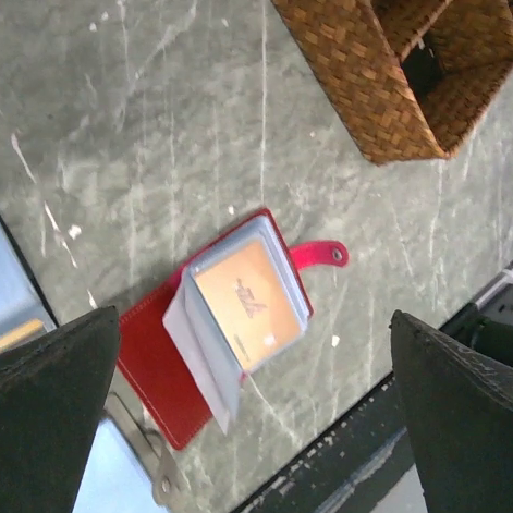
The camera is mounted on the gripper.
Q: Determine whether the card holder seen at (153,367) is within 84mm of the end-effector fingertips. Format: JSON
A: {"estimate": false}
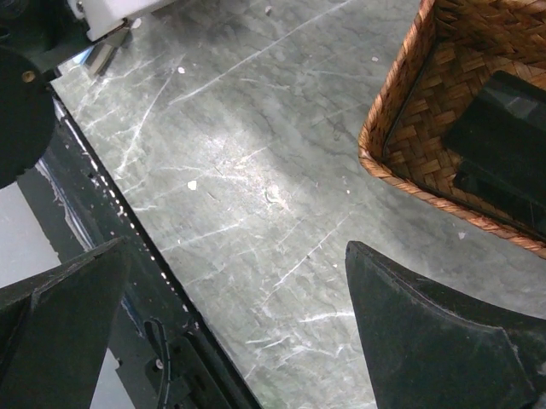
Q: Determine whether the woven basket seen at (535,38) is within 90mm of the end-effector fingertips. Format: JSON
A: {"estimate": false}
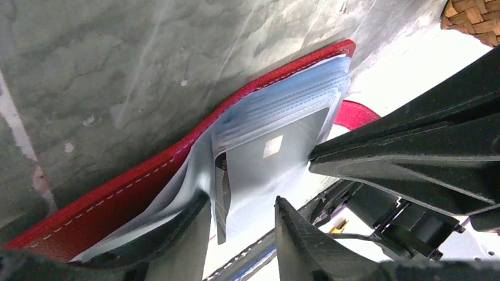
Q: Determine whether the woven basket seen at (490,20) is within 400mm of the end-effector fingertips. Format: JSON
A: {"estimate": true}
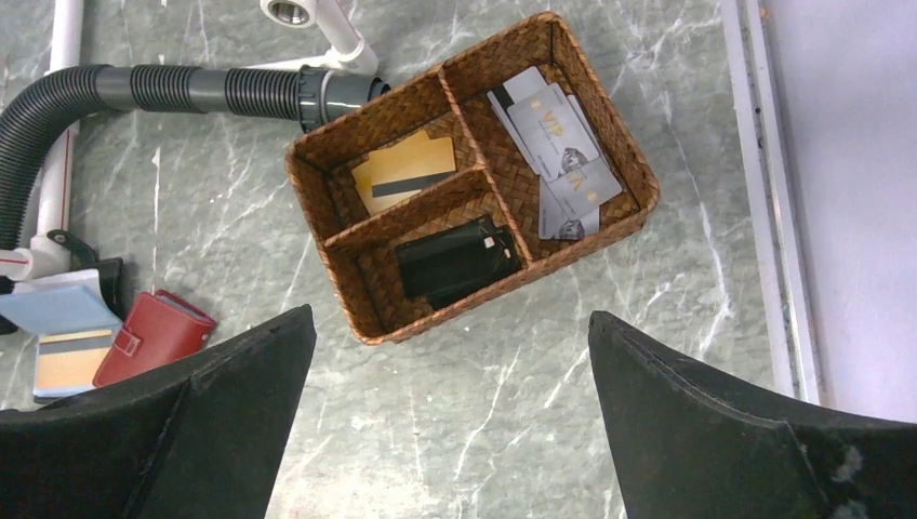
Q: Determine whether the woven basket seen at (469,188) is within 180mm of the end-effector fingertips. Format: JSON
A: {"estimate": false}
